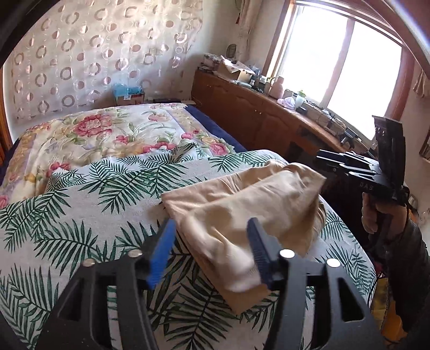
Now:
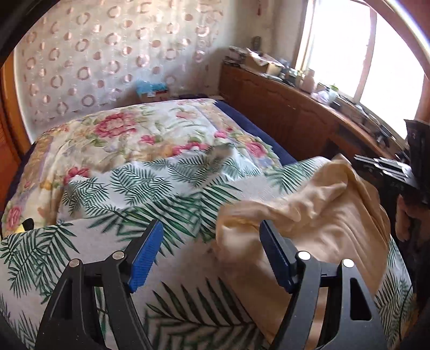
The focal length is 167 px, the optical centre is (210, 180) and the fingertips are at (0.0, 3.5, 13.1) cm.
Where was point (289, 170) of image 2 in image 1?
[230, 157]
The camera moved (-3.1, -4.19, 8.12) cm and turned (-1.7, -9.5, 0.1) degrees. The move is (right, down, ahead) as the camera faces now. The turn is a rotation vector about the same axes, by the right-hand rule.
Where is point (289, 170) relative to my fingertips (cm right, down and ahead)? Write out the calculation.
In image 1: (230, 157)
Lens distortion: too large to triangulate
Depth by eye ≈ 24.7 cm
Right of the camera ≈ 12.7 cm
Down from the camera ≈ -1.7 cm
From the fingertips = (right, down, depth) - fingertips = (12.7, -1.7, 24.7) - (0.0, 3.5, 13.1) = (12.7, -5.2, 11.6) cm
Between the fingers? no
